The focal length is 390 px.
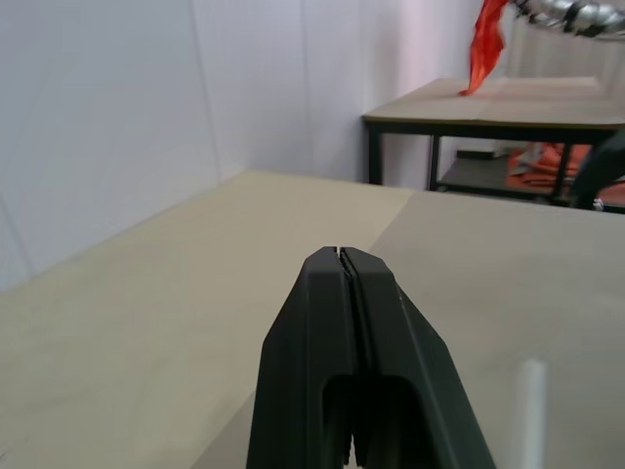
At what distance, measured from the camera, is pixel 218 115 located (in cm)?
77.8

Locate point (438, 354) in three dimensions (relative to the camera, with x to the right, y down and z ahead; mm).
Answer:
(22, 20, 65)

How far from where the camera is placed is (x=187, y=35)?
681mm

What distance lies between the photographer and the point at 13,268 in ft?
1.620

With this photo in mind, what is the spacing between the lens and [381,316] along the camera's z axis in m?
0.066

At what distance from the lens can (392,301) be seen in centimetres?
7.0

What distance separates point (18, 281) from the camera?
1.652ft

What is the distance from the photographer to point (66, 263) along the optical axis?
1.823 ft

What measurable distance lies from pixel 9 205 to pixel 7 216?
0.046 ft

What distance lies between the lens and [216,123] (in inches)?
30.60

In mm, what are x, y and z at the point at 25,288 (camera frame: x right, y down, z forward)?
(-372, 65, 494)

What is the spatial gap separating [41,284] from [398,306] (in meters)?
0.572

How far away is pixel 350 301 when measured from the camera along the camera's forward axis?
71 millimetres

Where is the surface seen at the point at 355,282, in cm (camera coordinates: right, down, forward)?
(0.9, 0.8, 7.4)
